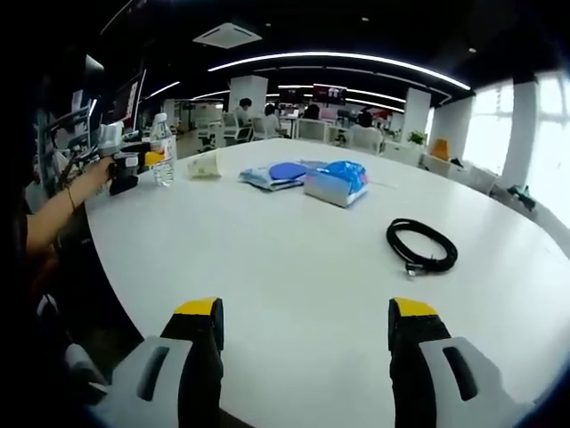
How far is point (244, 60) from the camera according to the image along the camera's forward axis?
357.3cm

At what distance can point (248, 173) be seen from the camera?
0.422 m

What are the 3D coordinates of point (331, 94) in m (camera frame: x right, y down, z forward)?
(0.831, -3.258, 4.152)

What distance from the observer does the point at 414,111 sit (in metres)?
4.131

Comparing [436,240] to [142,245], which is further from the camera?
[436,240]

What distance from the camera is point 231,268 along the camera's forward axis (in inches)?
7.79

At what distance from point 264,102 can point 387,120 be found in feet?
12.359

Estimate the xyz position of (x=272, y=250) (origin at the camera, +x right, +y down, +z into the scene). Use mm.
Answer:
(-35, 40, 234)

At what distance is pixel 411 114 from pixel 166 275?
6.106 m

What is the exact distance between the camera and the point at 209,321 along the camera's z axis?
76 mm

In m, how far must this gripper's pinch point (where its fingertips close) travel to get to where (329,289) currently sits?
0.066

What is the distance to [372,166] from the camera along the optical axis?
749 mm

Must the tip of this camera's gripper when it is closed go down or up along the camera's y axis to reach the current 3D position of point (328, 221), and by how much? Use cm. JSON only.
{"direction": "up", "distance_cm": 5.0}

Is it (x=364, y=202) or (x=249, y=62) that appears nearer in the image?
(x=364, y=202)

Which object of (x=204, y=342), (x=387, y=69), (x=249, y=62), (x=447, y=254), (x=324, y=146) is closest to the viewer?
(x=204, y=342)

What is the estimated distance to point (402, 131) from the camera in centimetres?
447.2

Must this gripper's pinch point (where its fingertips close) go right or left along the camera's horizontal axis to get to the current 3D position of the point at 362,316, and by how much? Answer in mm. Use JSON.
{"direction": "right", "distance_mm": 50}

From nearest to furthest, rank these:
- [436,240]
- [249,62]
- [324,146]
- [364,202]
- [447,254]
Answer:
[447,254]
[436,240]
[364,202]
[324,146]
[249,62]

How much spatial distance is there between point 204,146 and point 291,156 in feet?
14.636

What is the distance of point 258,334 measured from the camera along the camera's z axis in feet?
0.443

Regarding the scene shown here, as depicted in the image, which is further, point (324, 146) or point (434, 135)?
point (434, 135)

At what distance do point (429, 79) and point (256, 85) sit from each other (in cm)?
503.7

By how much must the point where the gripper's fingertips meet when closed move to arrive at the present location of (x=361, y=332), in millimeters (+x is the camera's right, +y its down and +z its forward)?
(44, 48, 15)

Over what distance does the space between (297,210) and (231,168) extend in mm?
303

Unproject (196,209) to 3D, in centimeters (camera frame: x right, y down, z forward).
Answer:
(-18.5, -1.6, 30.2)

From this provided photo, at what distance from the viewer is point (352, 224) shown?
310mm

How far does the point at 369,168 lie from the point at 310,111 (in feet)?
10.887
